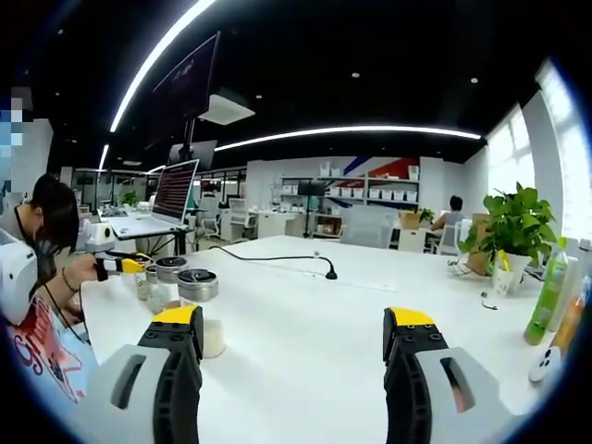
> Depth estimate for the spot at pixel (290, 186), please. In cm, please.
Its depth is about 550.6 cm.
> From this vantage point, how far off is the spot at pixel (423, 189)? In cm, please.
Somewhere near 420.3 cm.
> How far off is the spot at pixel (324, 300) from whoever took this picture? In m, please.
0.430 m from the camera.
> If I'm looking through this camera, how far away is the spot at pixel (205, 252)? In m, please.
Roughly 0.748 m.
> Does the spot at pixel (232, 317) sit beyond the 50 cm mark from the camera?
No
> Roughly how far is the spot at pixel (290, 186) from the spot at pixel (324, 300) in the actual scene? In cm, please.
Estimated: 521.2 cm.
